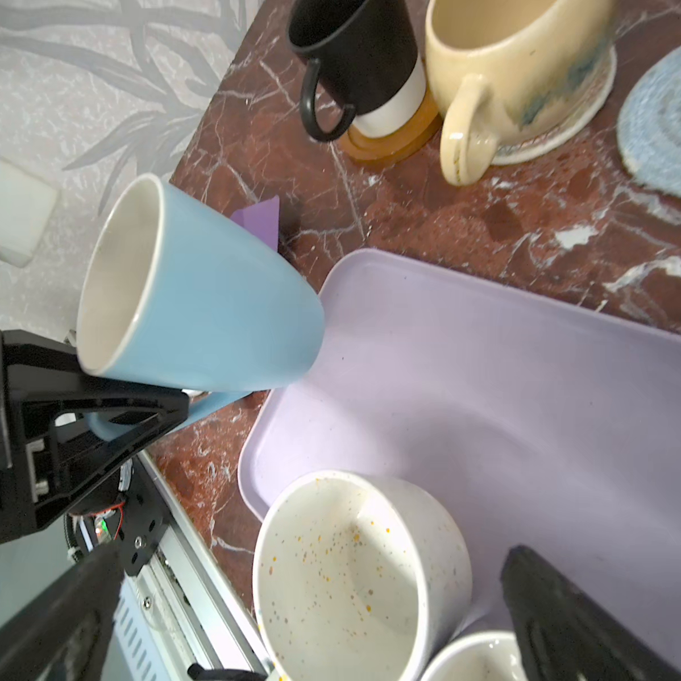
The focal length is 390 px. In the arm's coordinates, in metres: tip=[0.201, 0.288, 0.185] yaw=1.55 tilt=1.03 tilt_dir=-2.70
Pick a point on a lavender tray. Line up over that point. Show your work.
Lavender tray: pixel (602, 424)
Where the gripper would land: (426, 543)
Offset right in the image ≈ 0.073 m
Offset up in the image ≈ 0.053 m
Image right, in the arm's axes = (cos(yaw), sin(yaw)) = (cos(1.55), sin(1.55)) = (0.021, 1.000)
Image up, in the arm's axes = (-sin(yaw), cos(yaw)) = (-1.000, 0.021)
Move = offset right * image right + offset up * image up = 0.073 * (0.021, 1.000) + 0.053 * (-1.000, 0.021) = (-0.051, 0.074) m
Target = tip + move = (0.201, 0.288) + (-0.051, 0.074) = (0.150, 0.362) m
Distance to move = sqrt((-0.051)^2 + 0.074^2) = 0.090 m
Already lined up (within 0.02 m)? 0.090 >= 0.02, so no
